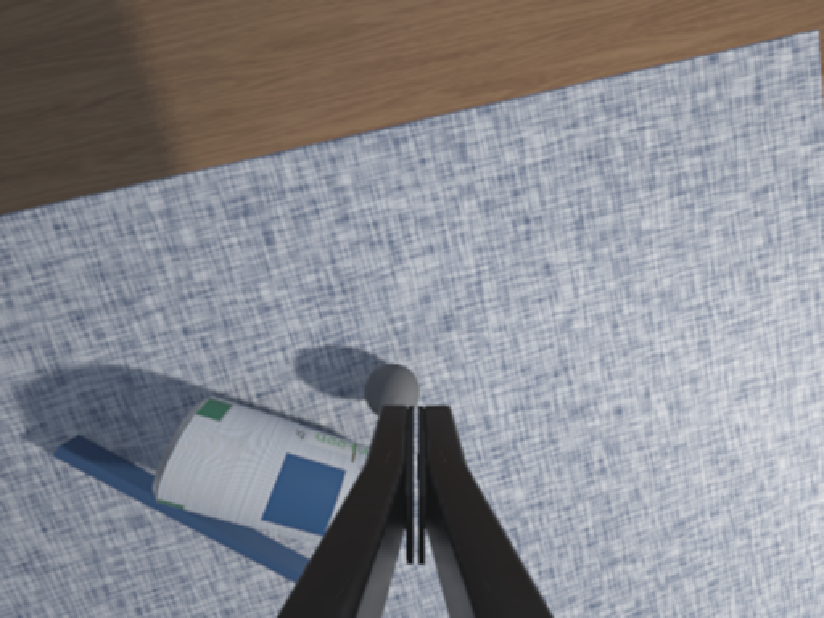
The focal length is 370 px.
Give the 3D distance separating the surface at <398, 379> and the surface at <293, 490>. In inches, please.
Roughly 3.6 inches.
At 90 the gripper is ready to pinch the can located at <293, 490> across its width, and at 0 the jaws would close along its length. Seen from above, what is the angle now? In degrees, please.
Roughly 22°.
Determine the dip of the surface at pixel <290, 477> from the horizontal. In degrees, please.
Roughly 32°.
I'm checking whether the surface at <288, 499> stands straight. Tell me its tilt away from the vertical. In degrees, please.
Roughly 79°.
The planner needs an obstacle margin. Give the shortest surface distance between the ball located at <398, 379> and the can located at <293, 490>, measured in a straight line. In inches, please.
Roughly 0.9 inches.
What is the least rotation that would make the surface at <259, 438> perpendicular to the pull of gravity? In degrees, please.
Roughly 60°.
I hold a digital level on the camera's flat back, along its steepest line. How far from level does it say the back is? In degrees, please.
Roughly 10°.
